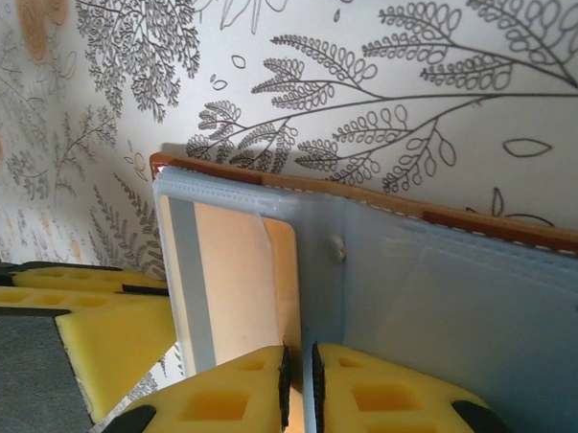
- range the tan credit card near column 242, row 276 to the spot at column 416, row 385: 5.1 cm.
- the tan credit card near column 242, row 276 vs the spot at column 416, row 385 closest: The spot at column 416, row 385.
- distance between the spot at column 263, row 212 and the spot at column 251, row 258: 1.5 cm.
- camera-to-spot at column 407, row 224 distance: 6.9 cm.
